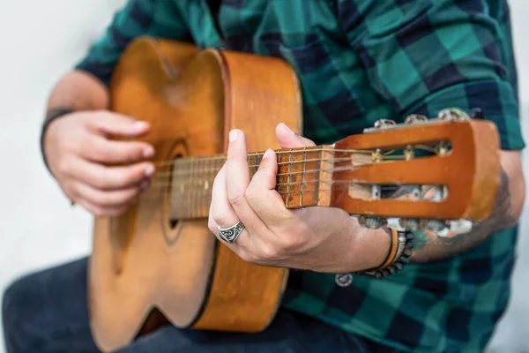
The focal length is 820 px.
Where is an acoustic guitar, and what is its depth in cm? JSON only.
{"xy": [190, 157], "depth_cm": 125.6}
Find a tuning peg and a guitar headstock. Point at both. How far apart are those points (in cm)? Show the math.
Tuning peg: pixel (452, 115), depth ≈ 79.0 cm
Guitar headstock: pixel (419, 172), depth ≈ 80.9 cm
Gap across the image ≈ 6.2 cm
Depth gap = 80.9 - 79.0 = 1.9 cm
Distance = sqrt(gap across the image^2 + depth gap^2) = sqrt(6.2^2 + 1.9^2) = 6.5 cm
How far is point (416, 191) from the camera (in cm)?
82.1
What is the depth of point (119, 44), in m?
1.768
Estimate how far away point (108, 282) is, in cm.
157.1
